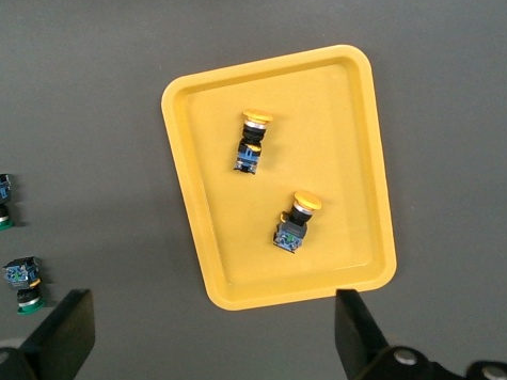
**Question:** Report the depth value at the yellow tray. A rough figure will do.
**Answer:** I'd estimate 55cm.

**Question:** Is the breadth of the yellow tray smaller than 10cm? True or false?
**Answer:** False

